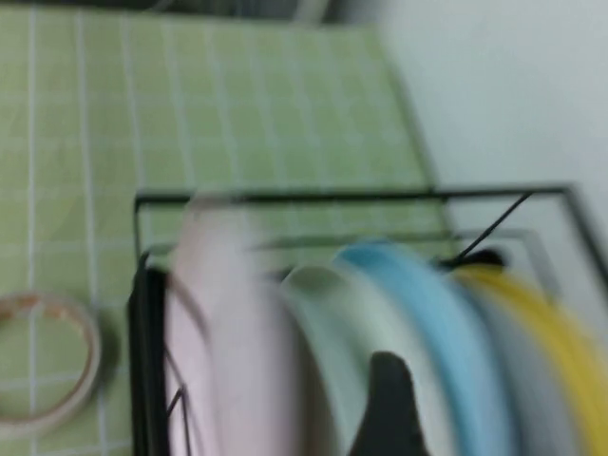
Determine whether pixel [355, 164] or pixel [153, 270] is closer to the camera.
Looks like pixel [153, 270].
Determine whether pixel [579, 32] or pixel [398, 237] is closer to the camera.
Looks like pixel [579, 32].
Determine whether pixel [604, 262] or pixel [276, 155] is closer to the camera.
Looks like pixel [604, 262].
